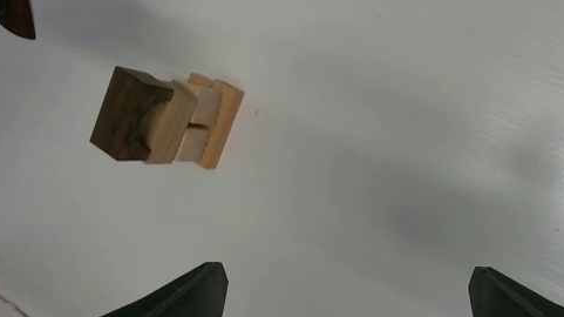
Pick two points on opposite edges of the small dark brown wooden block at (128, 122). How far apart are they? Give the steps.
Real size: about 6.4 cm
Edge pixels: (117, 158), (146, 73)
Size in pixels = sqrt((146 - 117)^2 + (158 - 73)^2) = 90 px
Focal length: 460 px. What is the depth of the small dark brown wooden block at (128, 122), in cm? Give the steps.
Depth = focal length * real size / size in pixels = 460 * 6.4 / 90 = 32.7 cm
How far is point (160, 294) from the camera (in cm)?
11.4
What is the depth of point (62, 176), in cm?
48.4
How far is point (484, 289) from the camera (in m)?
0.135
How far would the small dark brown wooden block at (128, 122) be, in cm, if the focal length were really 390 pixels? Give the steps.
Depth = focal length * real size / size in pixels = 390 * 6.4 / 90 = 27.7 cm
